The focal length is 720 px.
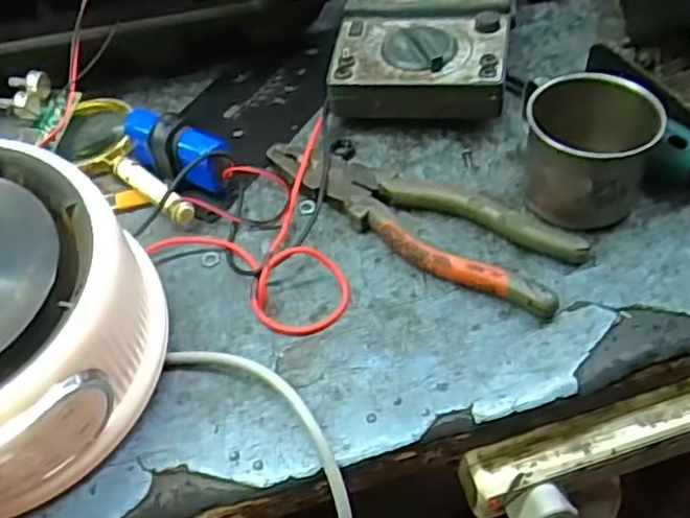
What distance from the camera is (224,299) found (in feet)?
1.302

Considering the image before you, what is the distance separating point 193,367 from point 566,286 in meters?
0.199

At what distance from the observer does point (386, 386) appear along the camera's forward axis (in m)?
0.353

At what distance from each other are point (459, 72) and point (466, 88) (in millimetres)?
11

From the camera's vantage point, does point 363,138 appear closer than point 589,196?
No

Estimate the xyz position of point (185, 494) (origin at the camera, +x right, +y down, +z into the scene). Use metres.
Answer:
(-0.072, 0.107, 0.327)

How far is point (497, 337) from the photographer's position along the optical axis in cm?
36.6

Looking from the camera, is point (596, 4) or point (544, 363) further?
point (596, 4)

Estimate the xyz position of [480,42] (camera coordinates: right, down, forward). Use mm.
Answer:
(86, -137, 455)

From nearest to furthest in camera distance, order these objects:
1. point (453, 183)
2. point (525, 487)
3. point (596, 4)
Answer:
point (525, 487) → point (453, 183) → point (596, 4)

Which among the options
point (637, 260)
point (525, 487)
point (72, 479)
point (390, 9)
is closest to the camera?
point (72, 479)

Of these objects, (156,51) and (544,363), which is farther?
(156,51)

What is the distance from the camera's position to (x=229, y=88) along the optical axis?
51.5 centimetres

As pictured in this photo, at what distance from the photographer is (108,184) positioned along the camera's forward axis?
467mm

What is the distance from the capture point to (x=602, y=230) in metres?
0.407

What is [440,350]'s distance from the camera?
1.192 ft

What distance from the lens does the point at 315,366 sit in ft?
1.197

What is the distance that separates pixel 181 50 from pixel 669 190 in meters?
0.343

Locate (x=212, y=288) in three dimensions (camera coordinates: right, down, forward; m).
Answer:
(-0.074, 0.017, 0.402)

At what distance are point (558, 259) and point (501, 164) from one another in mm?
83

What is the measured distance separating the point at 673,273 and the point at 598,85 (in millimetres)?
109

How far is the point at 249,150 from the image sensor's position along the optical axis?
468 millimetres

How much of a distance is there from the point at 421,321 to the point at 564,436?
9.1 cm
